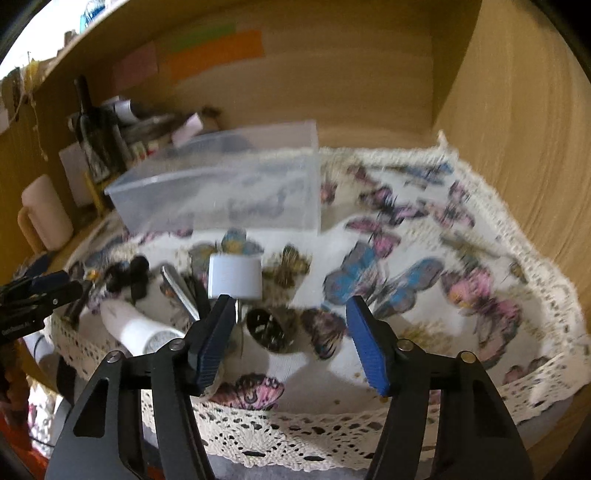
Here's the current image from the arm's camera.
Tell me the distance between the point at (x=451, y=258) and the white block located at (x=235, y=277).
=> 164 mm
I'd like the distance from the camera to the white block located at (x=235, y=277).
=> 143 mm
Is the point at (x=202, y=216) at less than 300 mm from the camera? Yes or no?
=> yes
